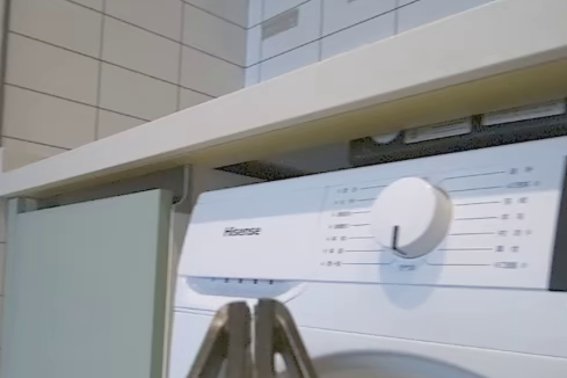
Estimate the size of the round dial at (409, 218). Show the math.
Actual span ≈ 5.4 cm
Endpoints: (390, 248), (434, 184)
Span in pixels = sqrt((434 - 390)^2 + (248 - 184)^2) = 78 px
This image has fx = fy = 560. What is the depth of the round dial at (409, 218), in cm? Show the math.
Depth = focal length * actual span / span in pixels = 560 * 5.4 / 78 = 38.8 cm
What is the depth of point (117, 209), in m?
0.768
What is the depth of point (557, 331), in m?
0.319
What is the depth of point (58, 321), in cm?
87.7
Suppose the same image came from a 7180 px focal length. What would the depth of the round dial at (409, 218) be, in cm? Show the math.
Depth = focal length * actual span / span in pixels = 7180 * 5.4 / 78 = 497.1 cm
